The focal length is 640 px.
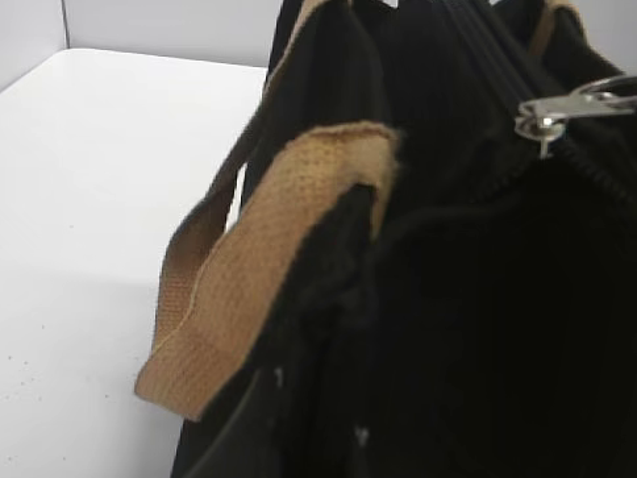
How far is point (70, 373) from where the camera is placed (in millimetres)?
255

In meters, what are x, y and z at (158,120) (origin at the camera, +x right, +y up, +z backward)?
(-0.115, 0.085, -0.462)

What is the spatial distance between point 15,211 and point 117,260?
0.072 m

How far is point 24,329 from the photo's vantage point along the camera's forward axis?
0.890ft

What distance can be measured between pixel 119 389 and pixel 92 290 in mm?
64

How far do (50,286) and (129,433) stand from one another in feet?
0.314

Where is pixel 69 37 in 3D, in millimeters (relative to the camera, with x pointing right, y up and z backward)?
(-239, 193, -618)

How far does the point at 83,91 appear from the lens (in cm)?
48.6

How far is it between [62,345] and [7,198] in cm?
12.7

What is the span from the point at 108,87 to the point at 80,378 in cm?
30.7

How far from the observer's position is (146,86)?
512mm

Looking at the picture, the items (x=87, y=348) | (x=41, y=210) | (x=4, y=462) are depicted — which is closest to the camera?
(x=4, y=462)

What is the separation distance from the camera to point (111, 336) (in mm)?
276

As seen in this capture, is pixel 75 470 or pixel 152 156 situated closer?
pixel 75 470

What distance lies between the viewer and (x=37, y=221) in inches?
13.34

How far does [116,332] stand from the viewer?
0.278 m

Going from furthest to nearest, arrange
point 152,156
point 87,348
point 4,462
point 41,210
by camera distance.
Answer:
point 152,156
point 41,210
point 87,348
point 4,462

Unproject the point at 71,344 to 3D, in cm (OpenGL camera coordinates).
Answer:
(-10.3, -4.4, -26.8)

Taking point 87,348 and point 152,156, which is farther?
point 152,156

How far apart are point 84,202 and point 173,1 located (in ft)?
1.028

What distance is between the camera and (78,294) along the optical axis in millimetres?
295

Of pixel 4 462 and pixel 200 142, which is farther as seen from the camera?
pixel 200 142

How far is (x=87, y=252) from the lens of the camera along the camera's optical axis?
12.70 inches
